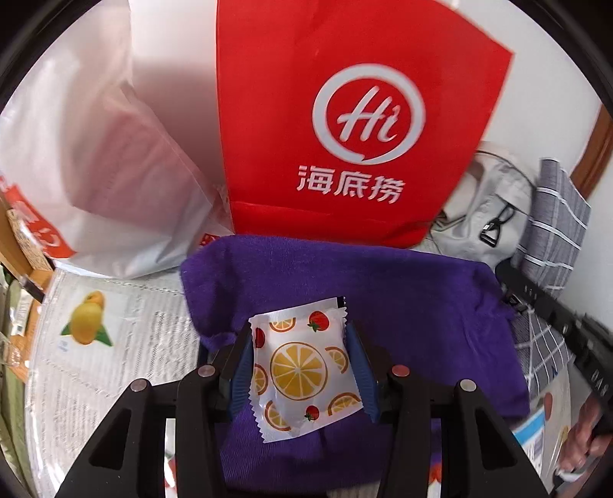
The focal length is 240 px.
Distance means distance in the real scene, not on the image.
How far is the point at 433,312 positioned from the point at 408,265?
62 millimetres

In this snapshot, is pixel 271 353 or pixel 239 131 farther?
pixel 239 131

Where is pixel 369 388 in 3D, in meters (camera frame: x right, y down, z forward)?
(0.024, 0.043, 0.072)

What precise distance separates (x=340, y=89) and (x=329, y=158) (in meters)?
0.059

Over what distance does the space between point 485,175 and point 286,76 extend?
0.232 m

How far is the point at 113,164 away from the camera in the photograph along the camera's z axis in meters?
0.110

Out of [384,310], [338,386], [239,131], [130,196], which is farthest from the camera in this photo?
[384,310]

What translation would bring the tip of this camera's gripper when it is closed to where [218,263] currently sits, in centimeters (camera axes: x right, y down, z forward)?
(-7.2, -3.7, 6.6)

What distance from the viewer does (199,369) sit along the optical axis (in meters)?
0.074

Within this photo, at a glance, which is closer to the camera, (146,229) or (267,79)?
(267,79)

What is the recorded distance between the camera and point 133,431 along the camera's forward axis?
1.61 inches

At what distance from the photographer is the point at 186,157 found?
0.183 metres

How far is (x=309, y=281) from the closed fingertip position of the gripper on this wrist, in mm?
97

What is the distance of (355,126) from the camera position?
5.88 inches

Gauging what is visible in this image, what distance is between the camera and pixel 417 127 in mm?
144

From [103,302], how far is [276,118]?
0.816 ft

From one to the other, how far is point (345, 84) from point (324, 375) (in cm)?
17.7

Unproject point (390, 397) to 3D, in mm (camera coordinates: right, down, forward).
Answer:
(29, 43, 65)

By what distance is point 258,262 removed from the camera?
21.4cm

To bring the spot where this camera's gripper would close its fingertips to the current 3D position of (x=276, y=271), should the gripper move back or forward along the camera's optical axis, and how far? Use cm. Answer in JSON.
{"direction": "forward", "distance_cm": 8.8}

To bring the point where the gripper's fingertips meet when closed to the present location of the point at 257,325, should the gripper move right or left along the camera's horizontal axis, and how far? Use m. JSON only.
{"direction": "left", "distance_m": 0.022}

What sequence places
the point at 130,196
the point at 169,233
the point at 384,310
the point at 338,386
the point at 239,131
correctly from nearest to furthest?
the point at 338,386 < the point at 130,196 < the point at 239,131 < the point at 169,233 < the point at 384,310

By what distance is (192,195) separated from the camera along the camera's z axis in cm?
20.0

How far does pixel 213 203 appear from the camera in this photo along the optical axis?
235mm

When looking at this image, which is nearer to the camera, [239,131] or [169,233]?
[239,131]

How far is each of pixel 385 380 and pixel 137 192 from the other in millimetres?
192

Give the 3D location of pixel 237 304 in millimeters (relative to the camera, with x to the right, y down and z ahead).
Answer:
(-58, 34, 203)
